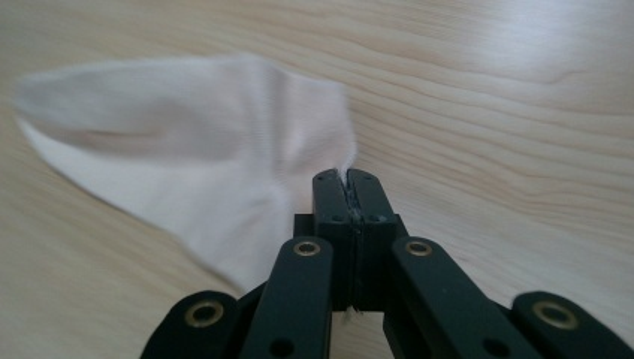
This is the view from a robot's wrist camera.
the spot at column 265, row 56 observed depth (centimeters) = 18.2
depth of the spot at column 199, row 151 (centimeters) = 15.0
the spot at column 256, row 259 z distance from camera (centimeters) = 11.1
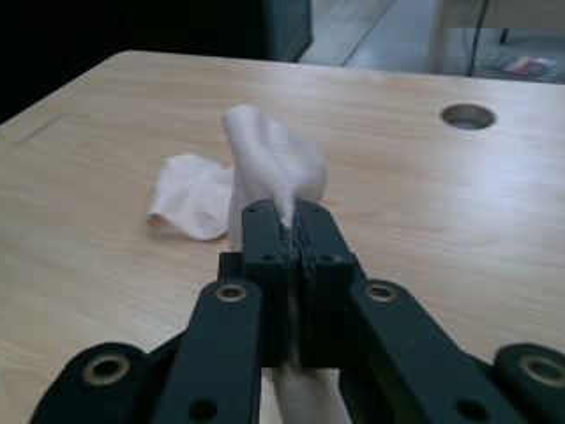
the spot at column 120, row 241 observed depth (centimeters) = 31.2
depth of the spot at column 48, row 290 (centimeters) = 28.0
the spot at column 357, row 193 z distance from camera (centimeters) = 32.9
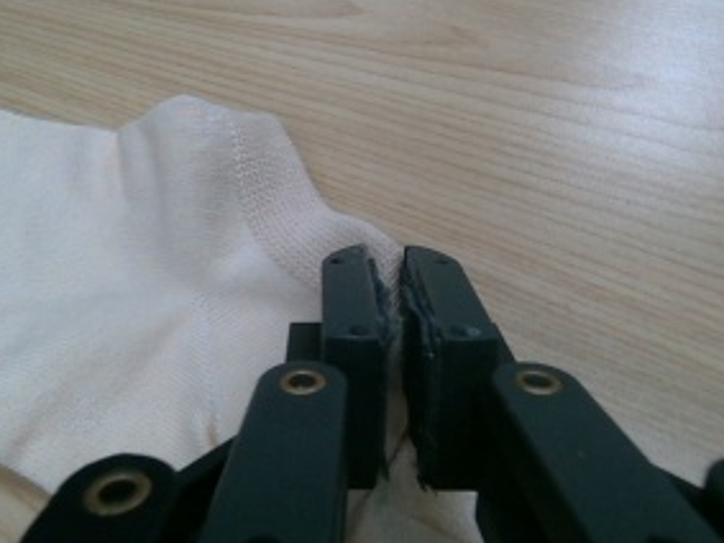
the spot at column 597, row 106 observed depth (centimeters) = 14.4
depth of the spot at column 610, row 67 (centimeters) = 15.1
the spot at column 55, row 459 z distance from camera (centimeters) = 8.4
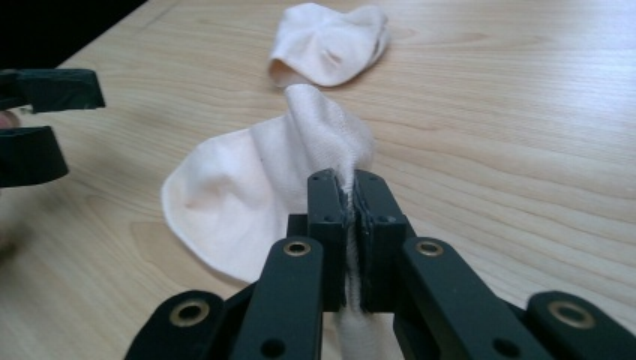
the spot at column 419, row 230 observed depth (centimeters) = 15.2
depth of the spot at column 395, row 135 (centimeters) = 19.1
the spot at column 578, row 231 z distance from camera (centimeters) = 13.3
